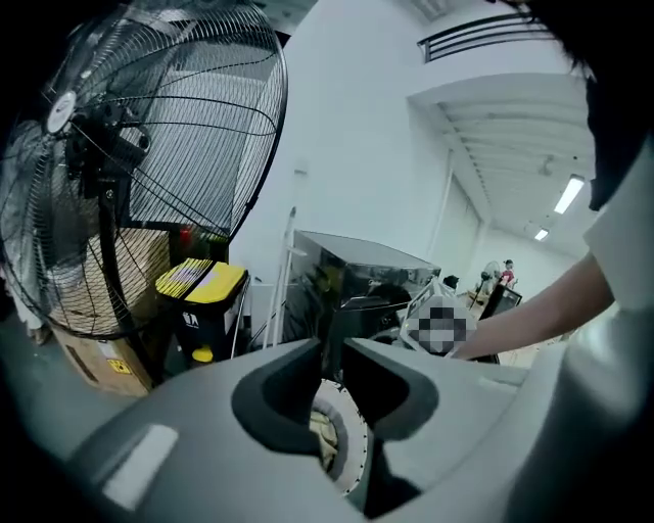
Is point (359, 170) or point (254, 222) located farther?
point (359, 170)

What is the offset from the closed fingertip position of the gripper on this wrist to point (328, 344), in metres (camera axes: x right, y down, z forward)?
(-0.009, 0.188, 0.320)

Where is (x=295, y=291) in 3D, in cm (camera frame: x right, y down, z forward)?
(-15.3, 12.7, 69.7)

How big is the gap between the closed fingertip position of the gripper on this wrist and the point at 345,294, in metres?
0.285

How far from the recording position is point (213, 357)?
689 millimetres

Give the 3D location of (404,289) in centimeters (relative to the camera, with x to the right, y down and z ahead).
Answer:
(25.8, 8.7, 49.6)

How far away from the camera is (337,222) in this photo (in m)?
1.130

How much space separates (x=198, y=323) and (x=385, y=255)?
3.022ft

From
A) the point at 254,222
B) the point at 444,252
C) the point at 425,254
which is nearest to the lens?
the point at 254,222

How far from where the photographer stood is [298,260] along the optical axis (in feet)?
2.206

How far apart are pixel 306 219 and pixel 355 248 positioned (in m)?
0.564

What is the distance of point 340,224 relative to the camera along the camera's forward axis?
114.8 cm

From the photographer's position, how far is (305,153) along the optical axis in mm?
851

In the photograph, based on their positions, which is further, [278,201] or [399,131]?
[399,131]

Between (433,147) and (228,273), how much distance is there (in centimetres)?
236.6

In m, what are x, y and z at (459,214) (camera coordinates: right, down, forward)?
(2.587, -1.002, 2.450)

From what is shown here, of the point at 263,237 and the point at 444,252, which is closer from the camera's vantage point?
the point at 263,237

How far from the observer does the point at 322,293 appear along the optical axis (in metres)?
0.462

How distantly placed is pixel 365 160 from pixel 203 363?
175.9cm

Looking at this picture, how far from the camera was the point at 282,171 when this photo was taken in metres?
0.835

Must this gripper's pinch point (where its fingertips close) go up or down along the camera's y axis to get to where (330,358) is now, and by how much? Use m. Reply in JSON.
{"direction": "down", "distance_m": 0.249}

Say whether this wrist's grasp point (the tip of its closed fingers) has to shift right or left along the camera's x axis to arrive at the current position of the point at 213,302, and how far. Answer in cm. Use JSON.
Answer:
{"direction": "left", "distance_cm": 51.6}

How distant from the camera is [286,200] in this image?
2.995 feet

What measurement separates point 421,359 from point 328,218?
1.089 m

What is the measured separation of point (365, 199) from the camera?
1172 mm

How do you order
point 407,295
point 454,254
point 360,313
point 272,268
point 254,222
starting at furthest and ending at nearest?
point 454,254 → point 272,268 → point 254,222 → point 407,295 → point 360,313

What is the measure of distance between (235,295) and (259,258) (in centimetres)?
29.6
